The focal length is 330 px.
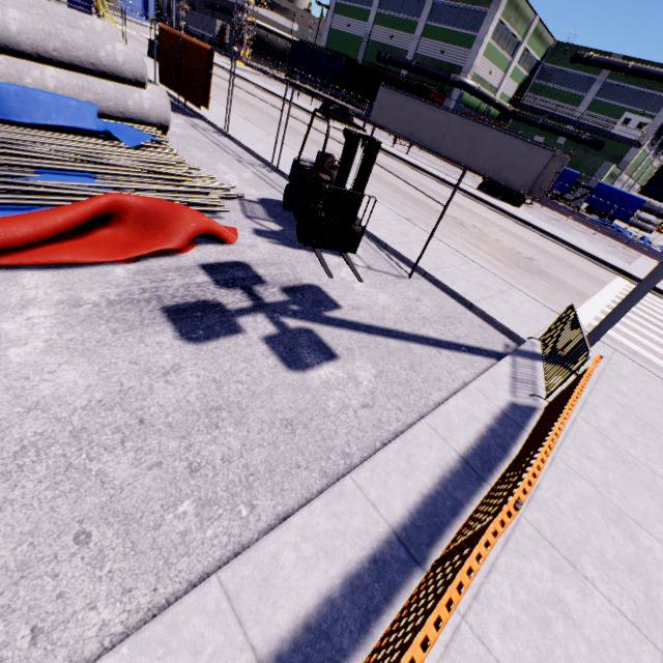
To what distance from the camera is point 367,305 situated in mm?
5723

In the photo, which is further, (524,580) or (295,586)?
(524,580)

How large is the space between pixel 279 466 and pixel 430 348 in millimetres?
3226

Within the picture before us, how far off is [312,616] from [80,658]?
1.27 m

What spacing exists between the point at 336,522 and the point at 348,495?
0.84 feet

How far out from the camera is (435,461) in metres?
3.38

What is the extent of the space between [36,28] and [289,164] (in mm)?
6451

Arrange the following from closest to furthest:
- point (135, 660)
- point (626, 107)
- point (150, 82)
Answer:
point (135, 660), point (150, 82), point (626, 107)

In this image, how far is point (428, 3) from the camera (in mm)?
36969

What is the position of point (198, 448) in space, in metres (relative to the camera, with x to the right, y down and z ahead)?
(-1.15, 1.01, 2.87)

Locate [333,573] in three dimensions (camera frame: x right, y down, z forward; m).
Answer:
(0.01, 1.70, 2.33)

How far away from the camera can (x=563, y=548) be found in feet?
10.1

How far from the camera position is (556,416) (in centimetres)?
330

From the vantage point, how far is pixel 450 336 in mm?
5797

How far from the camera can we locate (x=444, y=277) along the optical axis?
7.54 meters

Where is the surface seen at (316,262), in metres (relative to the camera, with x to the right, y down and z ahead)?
(-0.29, -1.32, 6.38)

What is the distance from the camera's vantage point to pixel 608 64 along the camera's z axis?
38219mm

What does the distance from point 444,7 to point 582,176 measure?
23927mm

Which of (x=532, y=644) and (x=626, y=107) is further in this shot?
(x=626, y=107)

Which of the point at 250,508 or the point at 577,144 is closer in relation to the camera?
the point at 250,508

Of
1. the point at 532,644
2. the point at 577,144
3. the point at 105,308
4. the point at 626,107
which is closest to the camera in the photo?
the point at 532,644

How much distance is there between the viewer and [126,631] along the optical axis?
75.3 inches

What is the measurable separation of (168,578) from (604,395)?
6655 millimetres
